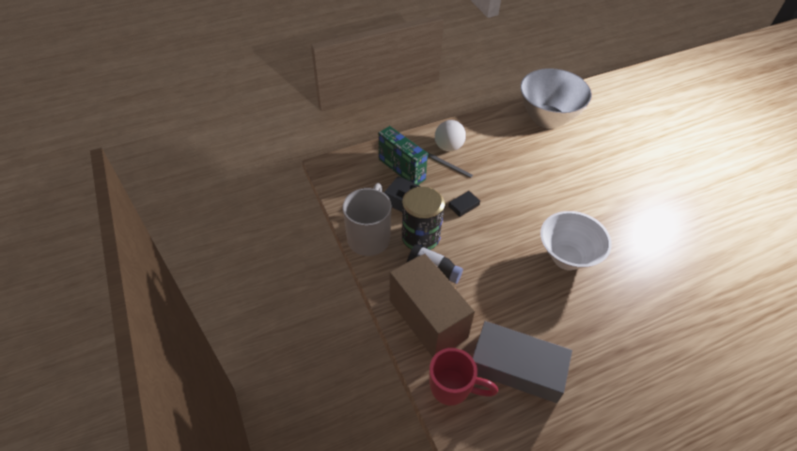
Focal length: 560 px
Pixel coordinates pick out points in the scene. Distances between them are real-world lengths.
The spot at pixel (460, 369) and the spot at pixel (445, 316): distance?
98 mm
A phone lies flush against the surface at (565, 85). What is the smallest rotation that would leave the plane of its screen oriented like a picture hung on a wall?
24 deg
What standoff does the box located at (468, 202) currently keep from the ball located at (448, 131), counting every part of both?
114 mm
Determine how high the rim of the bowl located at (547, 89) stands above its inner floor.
75 mm
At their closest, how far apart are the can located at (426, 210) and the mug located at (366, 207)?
20 mm
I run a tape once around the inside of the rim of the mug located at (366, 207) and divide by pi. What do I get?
82 mm
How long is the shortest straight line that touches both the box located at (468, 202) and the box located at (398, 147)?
83 mm
